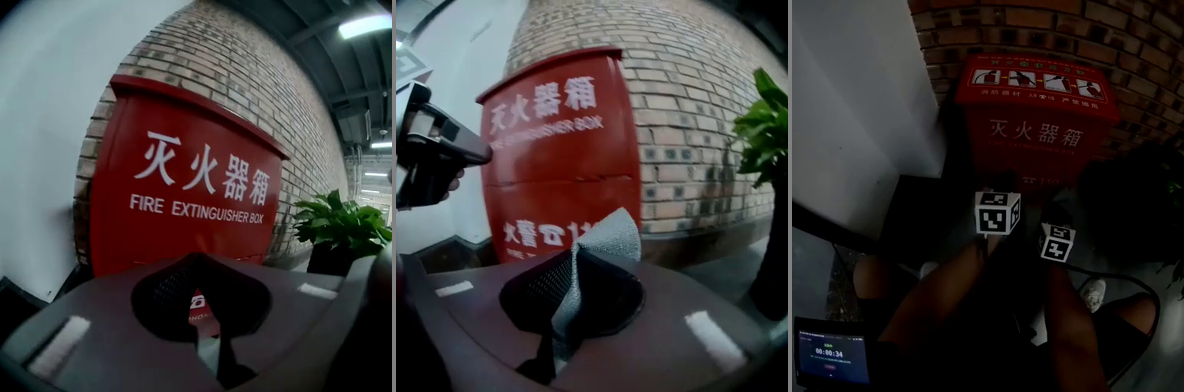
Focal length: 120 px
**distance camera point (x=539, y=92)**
Looks like 151 millimeters.

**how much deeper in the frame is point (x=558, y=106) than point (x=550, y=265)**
About 82 millimeters further away.

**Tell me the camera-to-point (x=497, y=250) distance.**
Estimated at 228 millimeters.

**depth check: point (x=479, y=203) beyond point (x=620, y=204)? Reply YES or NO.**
YES.

